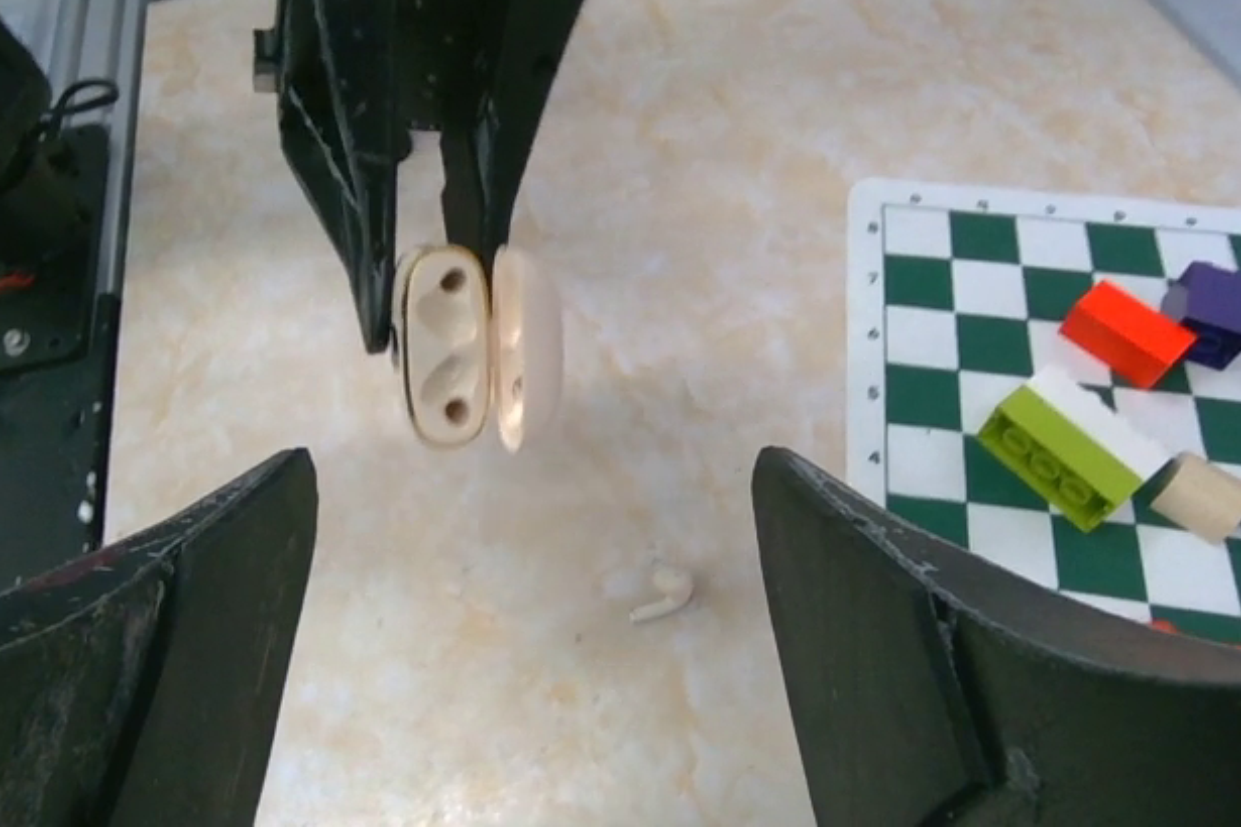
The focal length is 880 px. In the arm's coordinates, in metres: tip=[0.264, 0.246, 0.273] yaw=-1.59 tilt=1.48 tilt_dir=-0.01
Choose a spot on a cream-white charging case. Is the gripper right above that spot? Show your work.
Cream-white charging case: at (479, 337)
Going straight down, the gripper lands at: (577, 756)
Gap right in the image: about -0.019 m
Gap up in the image: about 0.066 m
Image right, in the arm's axes = (cos(yaw), sin(yaw)) = (cos(-1.59), sin(-1.59)) = (-0.019, -1.000)
Image up, in the arm's axes = (-sin(yaw), cos(yaw)) = (1.000, -0.019)
Move = gap right * image right + gap up * image up = -0.019 * (-0.019, -1.000) + 0.066 * (1.000, -0.019) = (0.066, 0.018) m
Goal = tip + move = (0.264, 0.246) + (0.066, 0.018) = (0.330, 0.264) m
Length of the move = sqrt(0.066^2 + 0.018^2) = 0.068 m
Lined up (within 0.02 m)? 0.068 >= 0.02, so no
